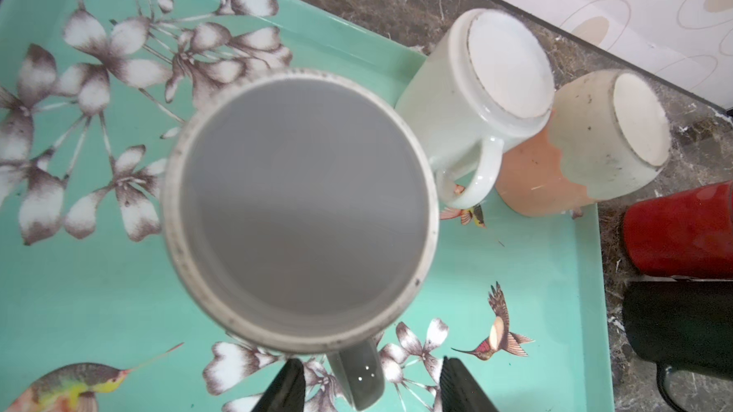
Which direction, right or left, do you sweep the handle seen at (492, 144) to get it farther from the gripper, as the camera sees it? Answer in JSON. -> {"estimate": "right"}
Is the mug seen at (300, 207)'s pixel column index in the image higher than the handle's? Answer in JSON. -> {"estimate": "no"}
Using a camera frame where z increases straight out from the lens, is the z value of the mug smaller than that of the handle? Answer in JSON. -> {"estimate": "yes"}
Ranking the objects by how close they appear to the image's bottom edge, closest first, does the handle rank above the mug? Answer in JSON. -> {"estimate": "no"}
